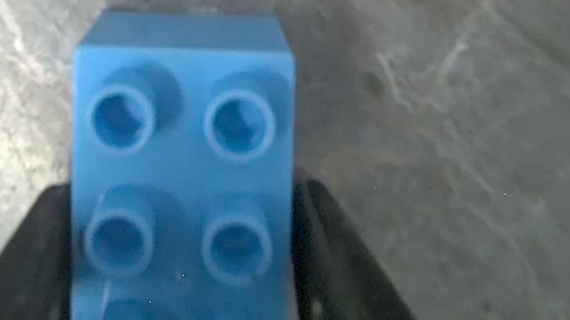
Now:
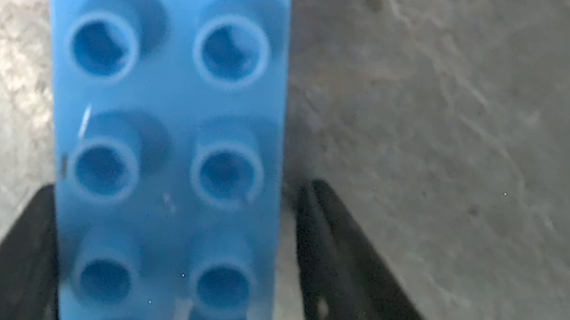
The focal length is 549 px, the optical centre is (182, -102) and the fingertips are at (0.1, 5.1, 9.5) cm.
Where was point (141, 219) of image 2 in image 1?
[155, 297]
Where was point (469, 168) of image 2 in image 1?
[478, 260]
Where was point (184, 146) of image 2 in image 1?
[196, 221]
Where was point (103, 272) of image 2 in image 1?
out of view
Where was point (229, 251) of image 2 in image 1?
out of view
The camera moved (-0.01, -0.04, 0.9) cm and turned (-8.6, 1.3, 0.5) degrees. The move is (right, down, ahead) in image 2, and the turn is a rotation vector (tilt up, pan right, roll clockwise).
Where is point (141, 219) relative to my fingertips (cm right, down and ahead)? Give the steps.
In image 1: (155, 297)
Lens distortion: small
Without the rotation = (155, 297) rotated by (8.6, -1.3, -0.5) degrees = (148, 183)
Disparity in y = 183 − 219 = -36 px
Pixels from centre = 183 − (-102) = 285 px
Depth = (focal length × move down − pixels from centre × move ahead) / disparity = (549 × (-0.04) − 285 × 0.9) / (-36) = (-21.96 − 256.5) / (-36) = -278.46 / (-36) = 7.7 cm
Right of the camera ≈ -0.6 cm
Down from the camera ≈ 4.2 cm
Offset = (right, down, depth) − fingertips = (-0.6, 4.2, 7.7) − (0.1, 5.1, 9.5) = (-0.7, -0.9, -1.8) cm
Would the fingertips close on that exact spot? maybe
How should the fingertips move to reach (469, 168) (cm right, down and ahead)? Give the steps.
In image 1: (478, 260)
Lens distortion: small
Without the rotation = (478, 260) rotated by (8.6, -1.3, -0.5) degrees = (442, 146)
Disparity in x = 442 − 469 = -27 px
Pixels from centre = 442 − 182 = 260 px
Depth = (focal length × move right − pixels from centre × move ahead) / disparity = (549 × (-0.01) − 260 × 0.9) / (-27) = (-5.49 − 234) / (-27) = -239.49 / (-27) = 8.9 cm
Right of the camera ≈ 4.6 cm
Down from the camera ≈ 4.1 cm
Offset = (right, down, depth) − fingertips = (4.6, 4.1, 8.9) − (0.1, 5.1, 9.5) = (4.5, -1.0, -0.6) cm
Would the fingertips close on that exact spot? maybe
